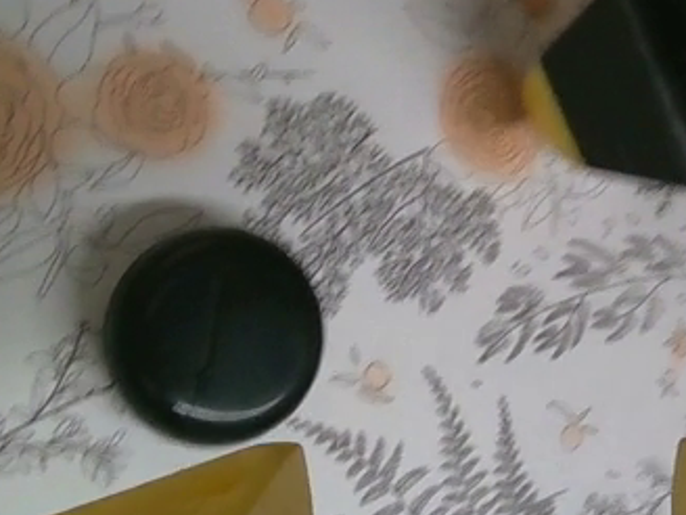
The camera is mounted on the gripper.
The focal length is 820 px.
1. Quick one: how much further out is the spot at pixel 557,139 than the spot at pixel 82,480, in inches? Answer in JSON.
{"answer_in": 1.5}
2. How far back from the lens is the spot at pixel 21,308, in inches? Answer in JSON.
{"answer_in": 7.4}
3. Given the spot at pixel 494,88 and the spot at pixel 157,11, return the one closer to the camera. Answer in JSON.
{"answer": "spot at pixel 157,11"}
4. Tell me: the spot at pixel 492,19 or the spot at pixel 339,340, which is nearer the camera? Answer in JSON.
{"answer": "spot at pixel 339,340"}
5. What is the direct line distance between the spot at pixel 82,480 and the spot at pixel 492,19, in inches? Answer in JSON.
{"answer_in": 7.1}
